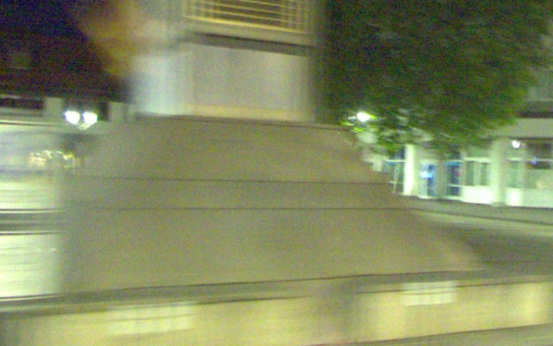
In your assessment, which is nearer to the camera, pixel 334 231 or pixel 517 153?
pixel 334 231

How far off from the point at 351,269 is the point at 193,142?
1925 millimetres

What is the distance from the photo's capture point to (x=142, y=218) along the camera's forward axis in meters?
6.02

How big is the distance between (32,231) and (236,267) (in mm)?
2026

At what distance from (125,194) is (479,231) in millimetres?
11817

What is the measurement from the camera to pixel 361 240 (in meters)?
6.92

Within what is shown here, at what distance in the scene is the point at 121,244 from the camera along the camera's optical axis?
18.8 feet

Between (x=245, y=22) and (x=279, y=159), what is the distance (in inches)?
63.7

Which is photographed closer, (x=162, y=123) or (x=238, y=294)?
(x=238, y=294)

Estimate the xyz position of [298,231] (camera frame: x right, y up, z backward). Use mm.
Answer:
(210, -546, -6658)

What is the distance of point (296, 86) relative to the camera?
797cm

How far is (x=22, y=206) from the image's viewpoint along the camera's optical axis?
461 cm

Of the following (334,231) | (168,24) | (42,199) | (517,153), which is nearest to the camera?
(42,199)

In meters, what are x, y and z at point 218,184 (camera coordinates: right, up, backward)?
(-0.57, -0.10, -6.54)

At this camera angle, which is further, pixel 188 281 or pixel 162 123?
pixel 162 123

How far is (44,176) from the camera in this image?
15.4ft

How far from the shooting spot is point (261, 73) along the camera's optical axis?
778 cm

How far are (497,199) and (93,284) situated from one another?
31.7 meters

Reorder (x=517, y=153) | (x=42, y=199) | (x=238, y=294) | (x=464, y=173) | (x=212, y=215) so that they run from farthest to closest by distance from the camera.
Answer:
(x=464, y=173) → (x=517, y=153) → (x=212, y=215) → (x=238, y=294) → (x=42, y=199)

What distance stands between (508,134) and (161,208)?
3210cm

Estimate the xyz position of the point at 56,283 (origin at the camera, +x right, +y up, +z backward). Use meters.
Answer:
(-1.55, -0.75, -4.75)

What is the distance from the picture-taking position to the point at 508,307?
7029mm

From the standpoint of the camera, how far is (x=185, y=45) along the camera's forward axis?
730 cm
